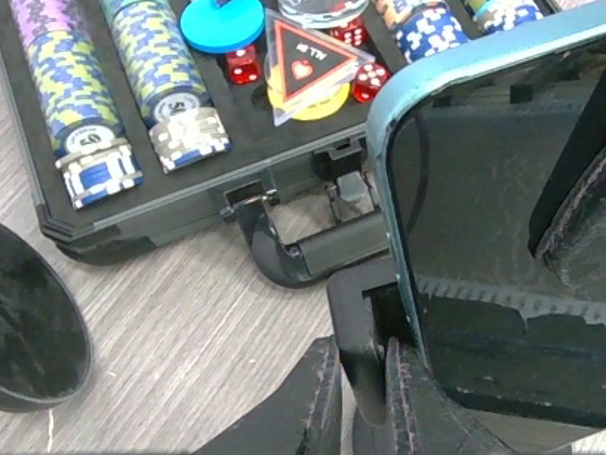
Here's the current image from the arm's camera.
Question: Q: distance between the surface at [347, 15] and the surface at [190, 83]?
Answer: The 3D distance between the surface at [347, 15] and the surface at [190, 83] comes to 10.3 cm.

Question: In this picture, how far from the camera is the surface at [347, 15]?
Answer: The distance between the lens and the surface at [347, 15] is 39.3 cm.

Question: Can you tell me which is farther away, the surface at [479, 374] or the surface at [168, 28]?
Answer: From the camera's viewpoint, the farther of the surface at [479, 374] and the surface at [168, 28] is the surface at [168, 28].

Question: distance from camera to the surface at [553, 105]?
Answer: Along the camera's viewing axis, the surface at [553, 105] is 10.2 cm out.

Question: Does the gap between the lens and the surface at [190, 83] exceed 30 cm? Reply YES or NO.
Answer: YES

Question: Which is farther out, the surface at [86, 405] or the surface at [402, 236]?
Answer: Between the surface at [86, 405] and the surface at [402, 236], the greater distance from the camera belongs to the surface at [86, 405].

